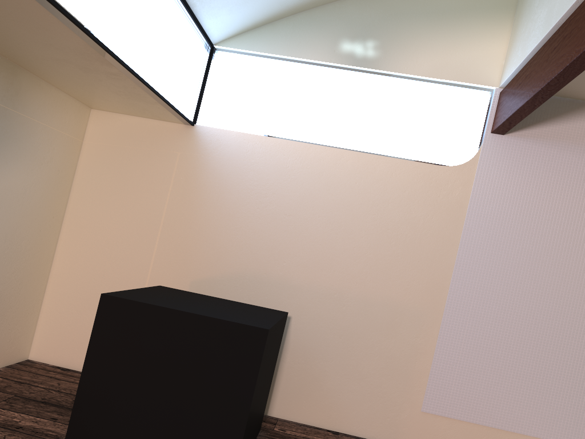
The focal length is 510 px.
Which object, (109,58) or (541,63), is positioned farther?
(541,63)

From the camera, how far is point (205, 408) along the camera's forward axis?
2474 mm

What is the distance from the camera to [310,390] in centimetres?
353

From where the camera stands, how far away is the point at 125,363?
2.51 m

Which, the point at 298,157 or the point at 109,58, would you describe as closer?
the point at 109,58

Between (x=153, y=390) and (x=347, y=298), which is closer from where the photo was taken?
(x=153, y=390)

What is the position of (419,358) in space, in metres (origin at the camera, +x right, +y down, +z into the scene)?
(0.86, 0.81, 3.45)

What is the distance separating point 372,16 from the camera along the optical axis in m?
3.65

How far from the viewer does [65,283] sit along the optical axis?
3731mm

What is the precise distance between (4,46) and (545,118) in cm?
332

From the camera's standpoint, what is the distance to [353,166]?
140 inches

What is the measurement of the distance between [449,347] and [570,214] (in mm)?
1199

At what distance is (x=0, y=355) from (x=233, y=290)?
162 cm

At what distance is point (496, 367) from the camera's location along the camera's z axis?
3.39 m

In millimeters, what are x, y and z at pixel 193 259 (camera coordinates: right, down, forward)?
(-712, 140, 3635)

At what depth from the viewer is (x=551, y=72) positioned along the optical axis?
2463 mm

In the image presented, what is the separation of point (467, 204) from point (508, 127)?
56 centimetres

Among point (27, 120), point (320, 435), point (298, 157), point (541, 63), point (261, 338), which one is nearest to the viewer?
point (261, 338)

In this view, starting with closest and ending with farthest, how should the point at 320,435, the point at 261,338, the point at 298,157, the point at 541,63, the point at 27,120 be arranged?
the point at 261,338, the point at 541,63, the point at 27,120, the point at 320,435, the point at 298,157

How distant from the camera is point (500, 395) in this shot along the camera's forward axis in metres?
3.39

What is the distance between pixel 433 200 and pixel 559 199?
0.81m

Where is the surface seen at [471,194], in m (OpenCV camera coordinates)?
(1.22, -0.31, 3.45)

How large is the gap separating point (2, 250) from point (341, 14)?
2.81 m
